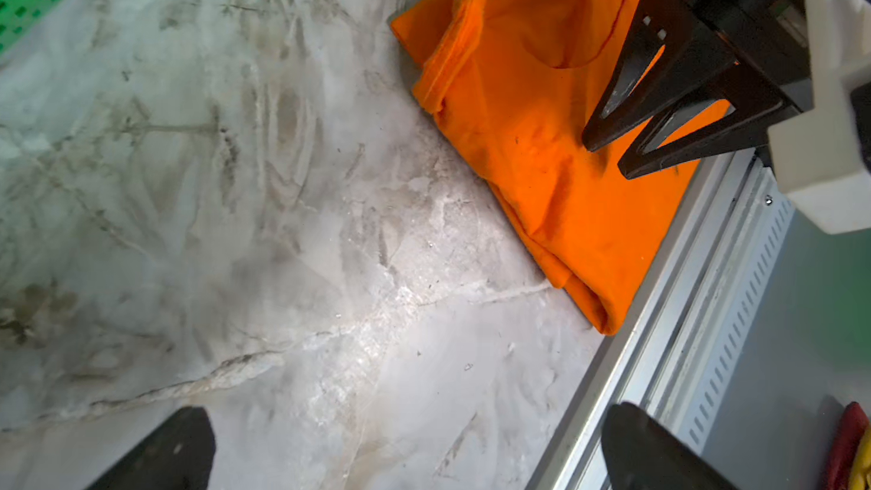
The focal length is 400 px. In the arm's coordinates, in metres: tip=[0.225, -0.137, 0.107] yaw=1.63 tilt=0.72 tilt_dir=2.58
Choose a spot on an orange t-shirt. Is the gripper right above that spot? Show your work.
Orange t-shirt: pixel (526, 77)
Where the gripper would land: (316, 336)
Gap right in the image ≈ 0.110 m
Gap up in the image ≈ 0.126 m
Image right, in the arm's axes = (cos(yaw), sin(yaw)) = (cos(1.63), sin(1.63)) = (-0.059, 0.998)
Image up, in the arm's axes = (-sin(yaw), cos(yaw)) = (-0.998, -0.059)
Move = gap right × image right + gap up × image up = 0.110 × (-0.059, 0.998) + 0.126 × (-0.998, -0.059) = (-0.132, 0.102) m
New position = tip + move = (0.225, -0.137) + (-0.132, 0.102) = (0.093, -0.035) m
Length of the move = √((-0.132)² + 0.102²) = 0.167 m
Lined up (within 0.02 m)? 0.167 ≥ 0.02, so no
